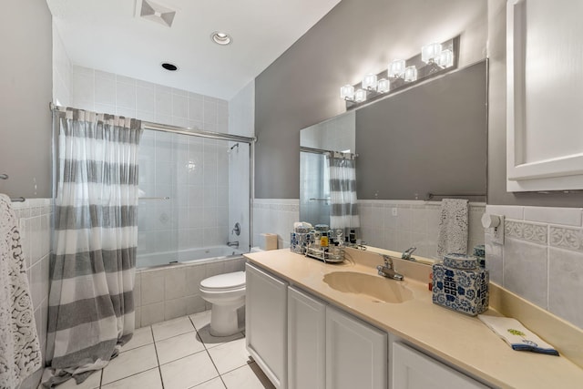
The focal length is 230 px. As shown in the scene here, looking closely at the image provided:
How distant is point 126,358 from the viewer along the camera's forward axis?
1.77 metres

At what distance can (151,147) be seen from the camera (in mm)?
2908

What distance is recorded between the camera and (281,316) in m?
1.34

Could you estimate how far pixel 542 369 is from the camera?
1.94ft

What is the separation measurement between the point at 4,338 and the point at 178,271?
64.8 inches

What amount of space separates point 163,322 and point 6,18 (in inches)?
94.4

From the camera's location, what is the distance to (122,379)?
1.56 metres

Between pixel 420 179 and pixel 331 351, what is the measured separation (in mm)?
952

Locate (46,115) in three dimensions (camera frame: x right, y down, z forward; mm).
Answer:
(-1796, -582, 1719)

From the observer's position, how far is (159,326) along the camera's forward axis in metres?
2.21

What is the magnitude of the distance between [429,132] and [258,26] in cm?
169

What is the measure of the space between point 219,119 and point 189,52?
122 centimetres

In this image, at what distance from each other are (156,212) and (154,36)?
1855 millimetres

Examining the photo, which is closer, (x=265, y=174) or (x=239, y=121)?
(x=265, y=174)

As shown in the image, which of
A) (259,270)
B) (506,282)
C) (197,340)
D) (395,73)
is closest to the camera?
(506,282)

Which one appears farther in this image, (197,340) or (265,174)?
(265,174)

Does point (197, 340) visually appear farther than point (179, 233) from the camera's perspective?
No

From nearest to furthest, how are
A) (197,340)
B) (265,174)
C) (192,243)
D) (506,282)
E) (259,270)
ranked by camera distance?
(506,282)
(259,270)
(197,340)
(265,174)
(192,243)

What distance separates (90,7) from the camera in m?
1.78

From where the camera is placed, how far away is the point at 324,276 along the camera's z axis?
1330 millimetres

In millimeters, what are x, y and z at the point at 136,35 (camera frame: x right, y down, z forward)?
(-1380, -1417, 2080)

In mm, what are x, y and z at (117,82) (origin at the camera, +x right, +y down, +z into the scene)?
(-2083, -1338, 2795)

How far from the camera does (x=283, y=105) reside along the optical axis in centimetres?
236
